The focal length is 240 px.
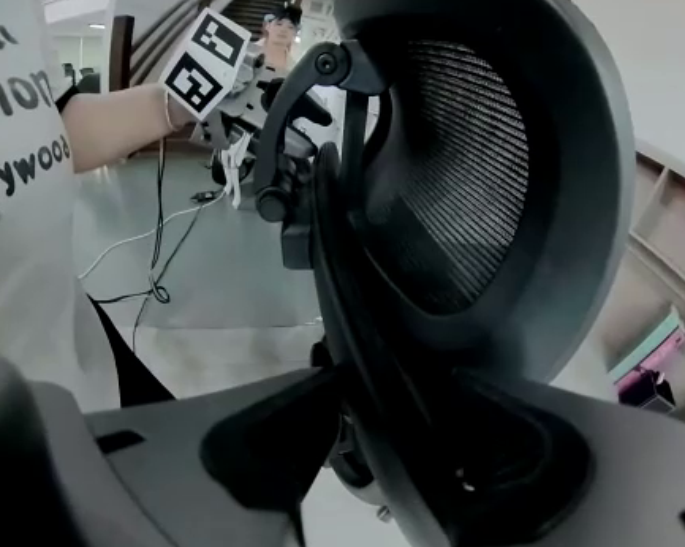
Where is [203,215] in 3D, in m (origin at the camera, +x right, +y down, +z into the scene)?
(-0.858, -0.332, 1.384)

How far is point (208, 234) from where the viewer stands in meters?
1.273

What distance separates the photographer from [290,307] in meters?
1.036

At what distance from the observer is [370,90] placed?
0.746 ft

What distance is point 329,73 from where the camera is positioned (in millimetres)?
221

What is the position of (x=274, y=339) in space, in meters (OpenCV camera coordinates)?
(-0.263, 0.251, 0.920)

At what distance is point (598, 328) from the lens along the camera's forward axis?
20.06 inches

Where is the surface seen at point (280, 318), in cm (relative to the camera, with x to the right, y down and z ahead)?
(-25.4, 18.4, 98.9)

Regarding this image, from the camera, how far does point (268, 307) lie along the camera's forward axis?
1018 millimetres

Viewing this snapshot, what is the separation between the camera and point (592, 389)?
1.323 feet

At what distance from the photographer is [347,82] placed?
0.749ft

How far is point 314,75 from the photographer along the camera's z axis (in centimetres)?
22.3
